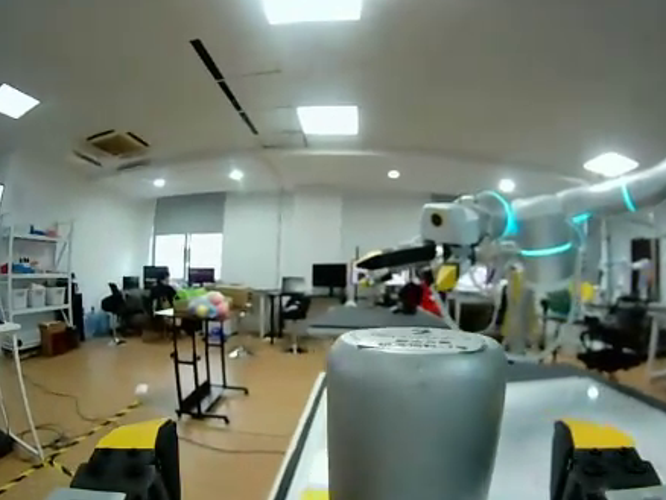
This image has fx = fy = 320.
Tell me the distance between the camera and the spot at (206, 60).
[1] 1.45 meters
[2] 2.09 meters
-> 2
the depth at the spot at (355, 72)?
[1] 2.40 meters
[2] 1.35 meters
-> 1
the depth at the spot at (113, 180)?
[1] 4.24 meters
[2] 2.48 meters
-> 1
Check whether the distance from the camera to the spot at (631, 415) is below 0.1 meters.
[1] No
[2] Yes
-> 1
